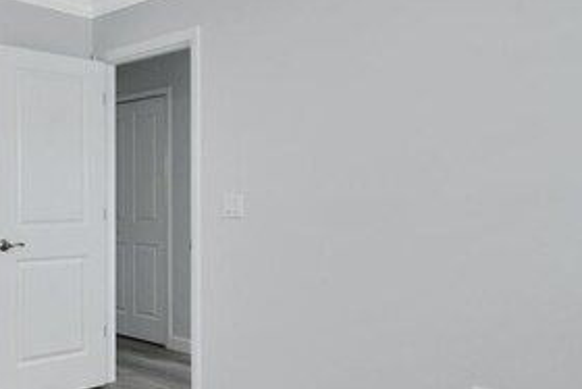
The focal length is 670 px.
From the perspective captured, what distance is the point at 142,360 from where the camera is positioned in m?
4.94

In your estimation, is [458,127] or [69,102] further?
[69,102]

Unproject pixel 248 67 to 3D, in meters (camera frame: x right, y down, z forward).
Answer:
(-0.23, -0.63, 3.50)

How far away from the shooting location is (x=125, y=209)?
19.4ft

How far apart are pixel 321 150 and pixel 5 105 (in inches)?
68.7

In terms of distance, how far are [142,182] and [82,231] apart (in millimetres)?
1894

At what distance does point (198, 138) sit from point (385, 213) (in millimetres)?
1178

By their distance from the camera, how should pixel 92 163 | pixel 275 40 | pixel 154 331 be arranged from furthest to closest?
pixel 154 331 → pixel 92 163 → pixel 275 40

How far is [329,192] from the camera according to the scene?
3.20 metres

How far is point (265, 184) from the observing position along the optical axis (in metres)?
3.42

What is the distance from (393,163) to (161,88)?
10.4 feet

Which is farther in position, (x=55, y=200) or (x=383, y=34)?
(x=55, y=200)

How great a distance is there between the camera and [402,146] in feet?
9.80

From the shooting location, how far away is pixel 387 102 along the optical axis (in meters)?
3.04

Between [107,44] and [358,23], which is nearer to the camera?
[358,23]

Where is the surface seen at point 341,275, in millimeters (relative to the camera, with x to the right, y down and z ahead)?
(215, 370, 3125)

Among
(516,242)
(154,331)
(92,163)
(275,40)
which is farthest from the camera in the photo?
(154,331)

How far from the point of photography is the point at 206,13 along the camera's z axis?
3679 mm

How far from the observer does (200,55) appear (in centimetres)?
369

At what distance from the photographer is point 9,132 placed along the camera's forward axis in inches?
140

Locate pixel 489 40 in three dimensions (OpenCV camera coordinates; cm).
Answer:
(71, -56, 281)

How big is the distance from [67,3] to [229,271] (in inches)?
77.2

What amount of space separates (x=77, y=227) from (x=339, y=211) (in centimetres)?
167
